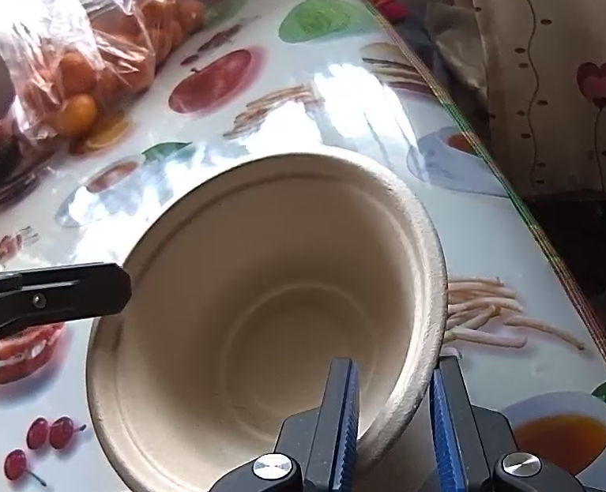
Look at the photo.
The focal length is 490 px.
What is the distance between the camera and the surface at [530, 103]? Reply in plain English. 384 mm or so.
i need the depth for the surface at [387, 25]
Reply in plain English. Roughly 376 mm.
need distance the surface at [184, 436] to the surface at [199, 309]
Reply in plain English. They're about 55 mm apart.
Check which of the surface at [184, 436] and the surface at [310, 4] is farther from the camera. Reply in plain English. The surface at [310, 4], by depth.
